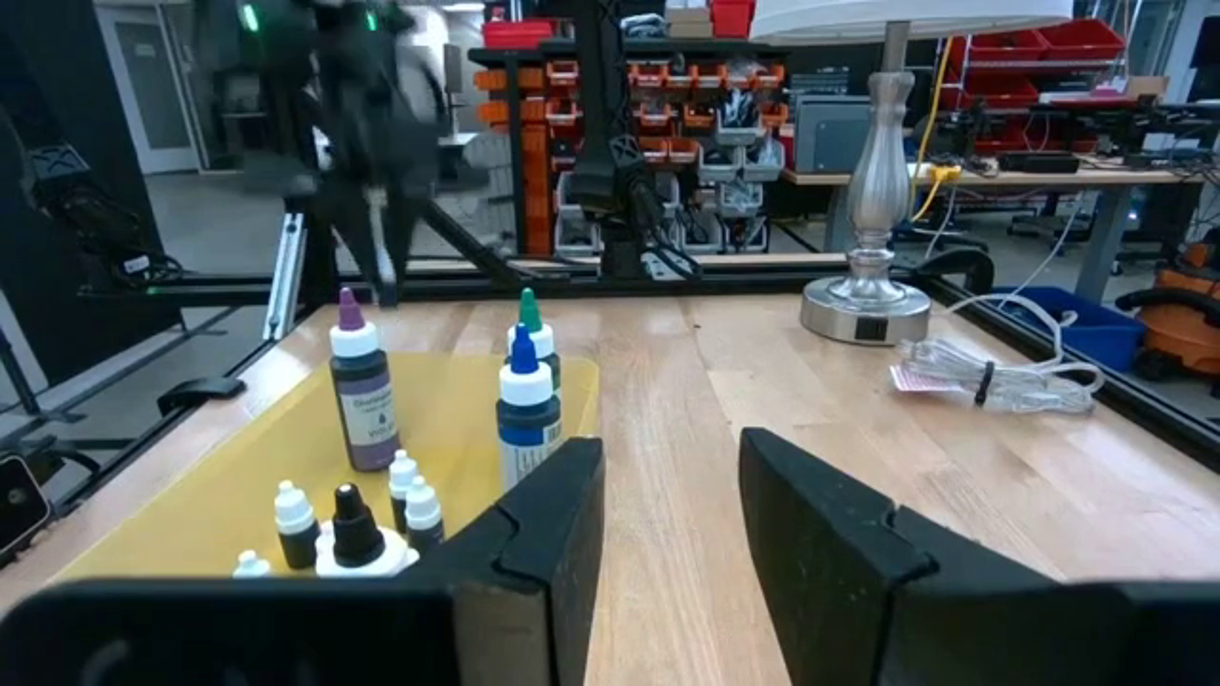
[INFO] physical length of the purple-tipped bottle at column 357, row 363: 4.7 inches
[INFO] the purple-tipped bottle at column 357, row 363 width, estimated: 1.2 inches
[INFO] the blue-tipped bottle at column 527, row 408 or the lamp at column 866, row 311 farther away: the lamp
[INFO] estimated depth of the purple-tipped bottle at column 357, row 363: 14.7 inches
